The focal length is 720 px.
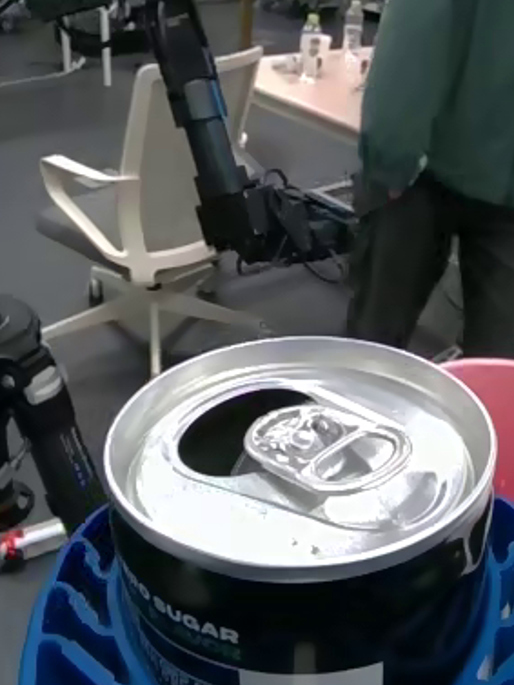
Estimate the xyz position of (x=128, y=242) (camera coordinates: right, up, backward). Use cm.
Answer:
(-32.3, 25.5, -181.0)

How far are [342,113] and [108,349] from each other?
1008 mm

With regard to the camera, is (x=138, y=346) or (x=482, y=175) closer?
(x=482, y=175)

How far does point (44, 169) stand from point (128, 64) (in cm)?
394.9

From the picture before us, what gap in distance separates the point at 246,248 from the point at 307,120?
1647 millimetres

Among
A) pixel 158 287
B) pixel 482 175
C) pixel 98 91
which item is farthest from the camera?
pixel 98 91

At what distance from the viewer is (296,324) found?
2404mm

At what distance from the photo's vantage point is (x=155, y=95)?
5.397 ft

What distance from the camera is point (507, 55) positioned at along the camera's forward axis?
94.3 cm

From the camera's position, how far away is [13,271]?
2.689m

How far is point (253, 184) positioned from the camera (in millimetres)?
532

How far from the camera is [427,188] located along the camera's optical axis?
1159 millimetres

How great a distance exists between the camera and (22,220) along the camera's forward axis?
9.999 feet

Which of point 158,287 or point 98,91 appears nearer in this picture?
point 158,287

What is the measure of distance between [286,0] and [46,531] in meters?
6.347

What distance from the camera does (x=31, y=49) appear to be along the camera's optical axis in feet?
17.898

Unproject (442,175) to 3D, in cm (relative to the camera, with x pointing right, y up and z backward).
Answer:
(30.2, 27.3, -112.4)

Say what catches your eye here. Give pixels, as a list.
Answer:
- can [300,536]
